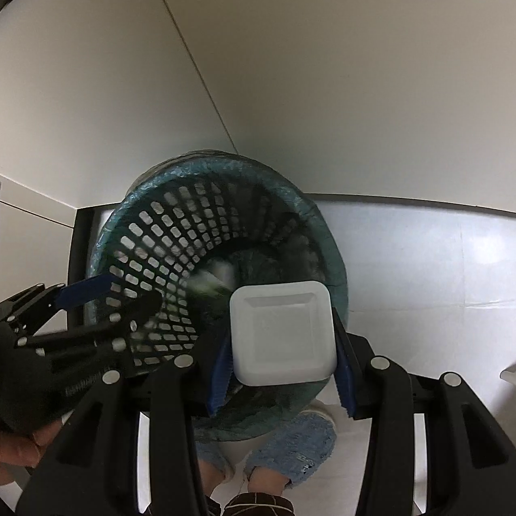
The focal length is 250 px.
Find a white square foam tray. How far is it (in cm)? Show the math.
Location: (283, 334)
Edges: (231, 338), (333, 329)
Apparent size = sqrt((333 - 231)**2 + (338 - 329)**2) = 102 px
Physical size ~ 3.9 cm
Depth = focal length * physical size / apparent size = 250 * 3.9 / 102 = 9.6 cm
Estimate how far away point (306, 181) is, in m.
0.32
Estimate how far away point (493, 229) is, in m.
0.42
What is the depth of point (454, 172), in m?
0.24
